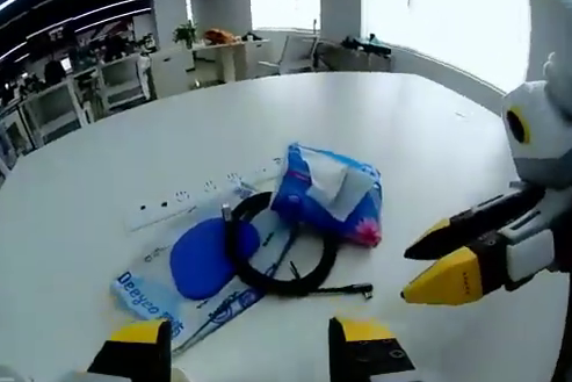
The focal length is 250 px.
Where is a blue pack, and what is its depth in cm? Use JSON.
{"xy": [327, 191], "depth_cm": 26.1}
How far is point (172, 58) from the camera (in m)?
2.488
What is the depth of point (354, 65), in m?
1.936
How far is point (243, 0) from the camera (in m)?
3.571
